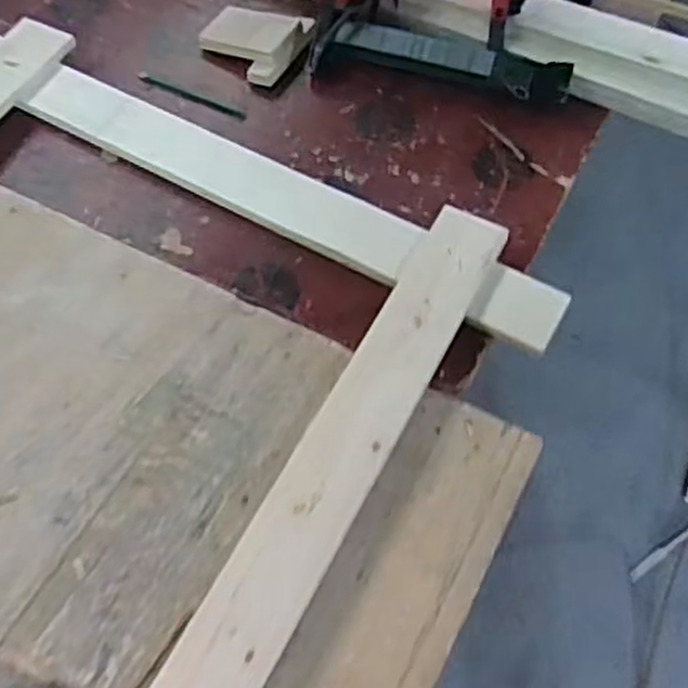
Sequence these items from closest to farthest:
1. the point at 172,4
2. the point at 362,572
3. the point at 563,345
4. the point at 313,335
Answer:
the point at 362,572 → the point at 313,335 → the point at 172,4 → the point at 563,345

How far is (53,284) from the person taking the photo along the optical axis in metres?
0.789

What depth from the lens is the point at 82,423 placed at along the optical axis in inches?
28.44

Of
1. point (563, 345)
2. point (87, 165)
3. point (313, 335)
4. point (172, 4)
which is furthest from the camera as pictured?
point (563, 345)

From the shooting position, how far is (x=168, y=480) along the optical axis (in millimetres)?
694

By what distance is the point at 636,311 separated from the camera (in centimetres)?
157.9

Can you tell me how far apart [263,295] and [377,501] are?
23.6 cm

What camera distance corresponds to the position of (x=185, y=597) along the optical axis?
0.641 m

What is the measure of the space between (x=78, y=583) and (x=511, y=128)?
2.129ft

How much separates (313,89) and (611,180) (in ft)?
2.767

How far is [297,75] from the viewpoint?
94.8 centimetres

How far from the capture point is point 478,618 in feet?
3.948

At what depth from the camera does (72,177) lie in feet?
2.872

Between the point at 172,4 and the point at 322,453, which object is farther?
the point at 172,4

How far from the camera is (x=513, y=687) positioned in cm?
116.3

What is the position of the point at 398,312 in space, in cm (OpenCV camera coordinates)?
(5.0, -2.9, 73.7)

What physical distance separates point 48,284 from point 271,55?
37.6cm

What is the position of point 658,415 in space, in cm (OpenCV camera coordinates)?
(56.0, 12.7, 141.3)

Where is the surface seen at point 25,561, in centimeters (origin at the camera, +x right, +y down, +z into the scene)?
(-25.9, 17.7, 65.6)

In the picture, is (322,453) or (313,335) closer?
(322,453)

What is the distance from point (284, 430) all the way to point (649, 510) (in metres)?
0.864

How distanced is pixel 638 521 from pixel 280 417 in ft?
2.792

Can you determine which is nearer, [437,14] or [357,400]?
[357,400]
